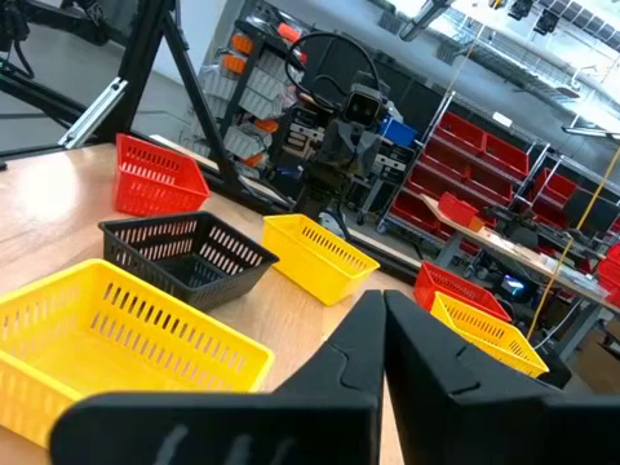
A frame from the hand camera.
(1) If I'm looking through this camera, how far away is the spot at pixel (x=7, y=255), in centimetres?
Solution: Around 36.3 centimetres
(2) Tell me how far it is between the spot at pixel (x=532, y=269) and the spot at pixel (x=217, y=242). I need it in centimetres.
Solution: Around 246.6 centimetres
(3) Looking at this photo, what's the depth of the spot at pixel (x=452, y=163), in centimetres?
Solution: Around 434.7 centimetres
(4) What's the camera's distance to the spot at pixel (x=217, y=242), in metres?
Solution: Around 0.490 metres
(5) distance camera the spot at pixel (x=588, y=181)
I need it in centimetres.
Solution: Around 439.5 centimetres
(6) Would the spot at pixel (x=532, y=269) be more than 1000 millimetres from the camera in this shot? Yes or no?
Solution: Yes
